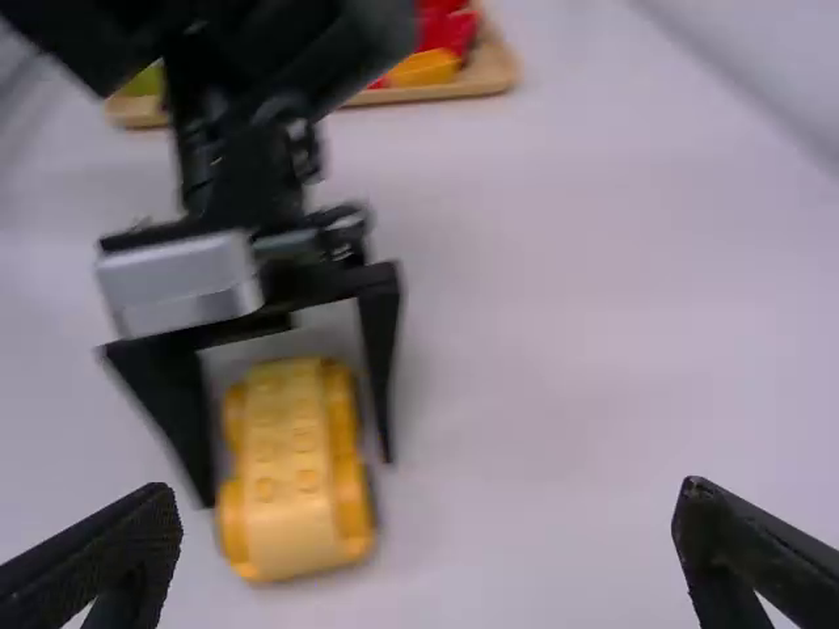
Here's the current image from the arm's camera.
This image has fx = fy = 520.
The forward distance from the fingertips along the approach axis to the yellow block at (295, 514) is 2.7in.
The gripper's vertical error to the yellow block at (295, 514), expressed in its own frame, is 2.9in down.
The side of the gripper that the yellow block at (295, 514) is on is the left.
